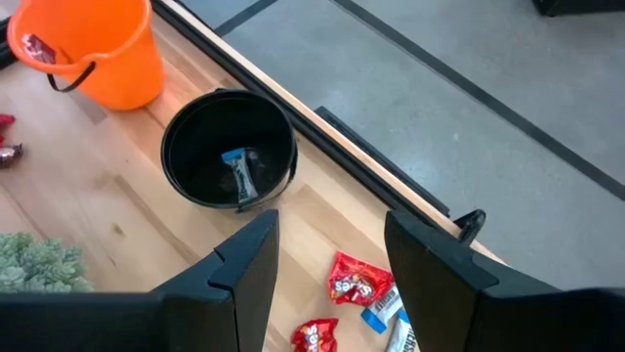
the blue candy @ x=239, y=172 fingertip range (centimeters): 34.2
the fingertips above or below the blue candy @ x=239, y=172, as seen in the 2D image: below
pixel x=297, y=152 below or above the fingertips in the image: above
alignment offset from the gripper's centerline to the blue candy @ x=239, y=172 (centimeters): left 10.8; down 9.5
